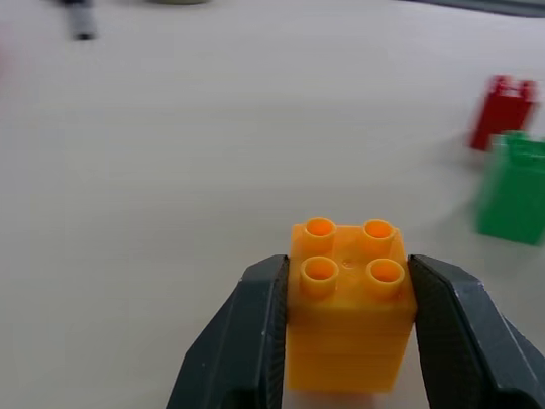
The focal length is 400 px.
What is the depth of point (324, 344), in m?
0.101
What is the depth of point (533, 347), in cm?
6.5
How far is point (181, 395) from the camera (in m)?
0.061
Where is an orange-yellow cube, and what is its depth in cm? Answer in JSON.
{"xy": [347, 313], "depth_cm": 9.3}
